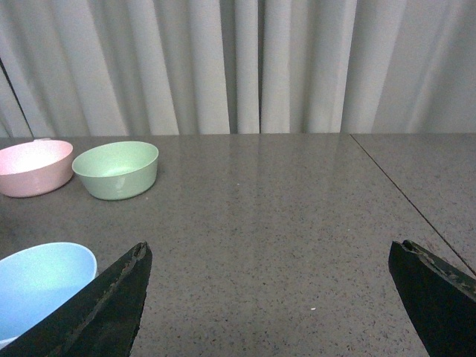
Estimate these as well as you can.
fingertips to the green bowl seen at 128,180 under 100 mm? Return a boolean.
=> false
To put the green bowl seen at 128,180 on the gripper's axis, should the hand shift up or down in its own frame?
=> down
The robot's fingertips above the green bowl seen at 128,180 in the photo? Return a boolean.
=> false
